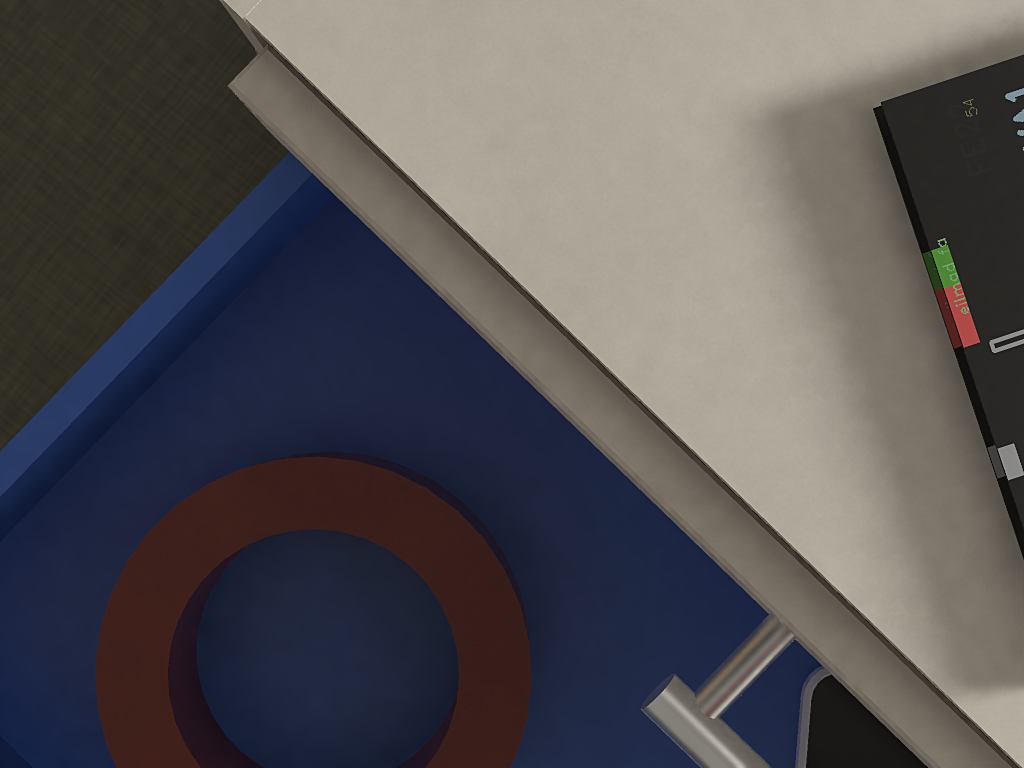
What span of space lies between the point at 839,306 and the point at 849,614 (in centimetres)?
6.3

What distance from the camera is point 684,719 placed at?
0.443 metres

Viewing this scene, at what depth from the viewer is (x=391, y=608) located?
575mm

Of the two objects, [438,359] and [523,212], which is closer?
[523,212]

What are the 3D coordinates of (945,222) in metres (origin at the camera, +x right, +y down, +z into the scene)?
(0.084, -0.031, 0.391)

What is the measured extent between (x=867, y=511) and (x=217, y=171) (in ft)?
1.663

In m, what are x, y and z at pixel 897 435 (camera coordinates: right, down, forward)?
(0.076, 0.010, 0.400)

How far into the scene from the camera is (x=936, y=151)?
0.391 metres

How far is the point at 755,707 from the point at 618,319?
0.209 metres

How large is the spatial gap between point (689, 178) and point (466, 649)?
174 mm

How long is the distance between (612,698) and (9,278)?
39.2 cm

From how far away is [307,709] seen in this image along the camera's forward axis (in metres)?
0.574

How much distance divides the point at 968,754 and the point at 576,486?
0.186 m

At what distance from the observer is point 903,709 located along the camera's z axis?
16.18 inches

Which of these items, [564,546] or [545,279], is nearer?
[545,279]

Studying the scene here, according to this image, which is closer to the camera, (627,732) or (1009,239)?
(1009,239)

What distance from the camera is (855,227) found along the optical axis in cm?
40.1

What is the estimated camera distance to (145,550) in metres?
0.527

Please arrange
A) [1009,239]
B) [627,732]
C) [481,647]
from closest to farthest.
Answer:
1. [1009,239]
2. [481,647]
3. [627,732]

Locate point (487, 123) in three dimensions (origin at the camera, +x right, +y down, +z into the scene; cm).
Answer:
(-0.5, -5.2, 40.1)

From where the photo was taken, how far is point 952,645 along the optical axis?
0.400 m

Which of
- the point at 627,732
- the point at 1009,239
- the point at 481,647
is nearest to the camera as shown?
the point at 1009,239

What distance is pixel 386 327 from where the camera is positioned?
0.575 meters
